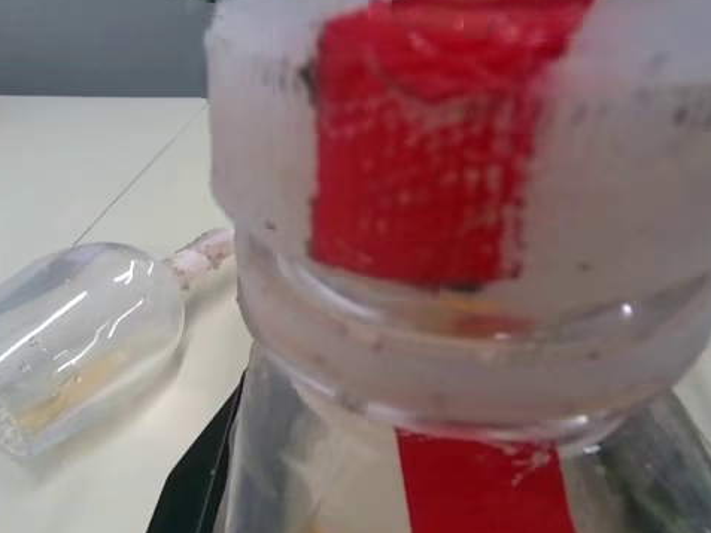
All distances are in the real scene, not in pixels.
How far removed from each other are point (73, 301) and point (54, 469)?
0.234ft

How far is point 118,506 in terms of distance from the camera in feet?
0.74

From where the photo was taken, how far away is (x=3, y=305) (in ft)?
0.76

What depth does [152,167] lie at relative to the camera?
0.50 m

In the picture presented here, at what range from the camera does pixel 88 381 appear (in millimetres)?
236

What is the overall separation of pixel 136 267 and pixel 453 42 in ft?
0.59

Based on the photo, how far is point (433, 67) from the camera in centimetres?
12.4

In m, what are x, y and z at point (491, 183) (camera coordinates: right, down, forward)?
(0.030, -0.018, 0.130)

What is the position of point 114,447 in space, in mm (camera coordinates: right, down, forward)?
(-103, 78, 250)

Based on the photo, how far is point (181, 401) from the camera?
0.27 meters

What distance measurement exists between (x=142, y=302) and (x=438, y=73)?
0.581ft

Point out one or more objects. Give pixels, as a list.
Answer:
- clear stemmed wine glass [58, 340]

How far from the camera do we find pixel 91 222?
1.395ft

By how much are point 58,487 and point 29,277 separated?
0.09 metres

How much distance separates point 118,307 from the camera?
9.70 inches
